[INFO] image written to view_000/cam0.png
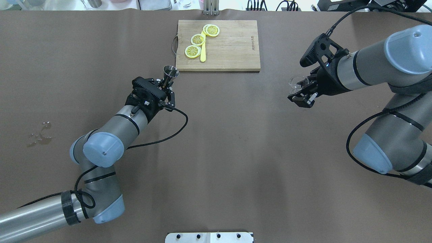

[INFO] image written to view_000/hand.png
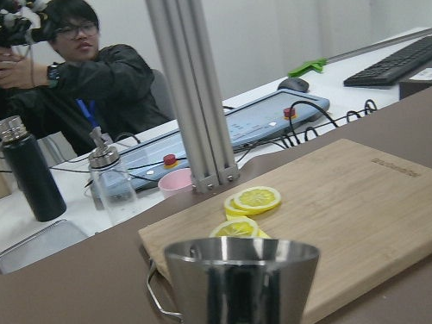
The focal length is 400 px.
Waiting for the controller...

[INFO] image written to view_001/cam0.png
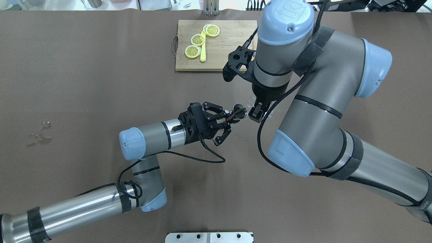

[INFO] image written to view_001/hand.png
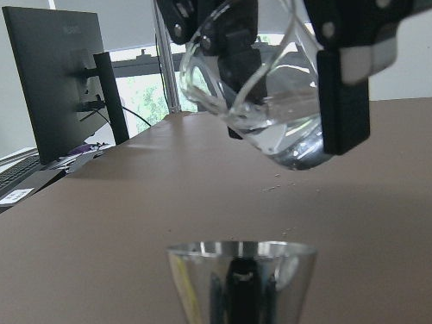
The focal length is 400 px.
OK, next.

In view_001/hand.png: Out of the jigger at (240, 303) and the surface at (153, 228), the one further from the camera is the surface at (153, 228).
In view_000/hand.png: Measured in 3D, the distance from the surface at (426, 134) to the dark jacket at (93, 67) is 0.917 metres.
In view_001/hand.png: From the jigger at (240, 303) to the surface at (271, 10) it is 0.104 metres.
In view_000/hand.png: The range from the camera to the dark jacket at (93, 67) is 1.179 metres.
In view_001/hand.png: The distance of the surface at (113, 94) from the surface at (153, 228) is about 0.595 metres.
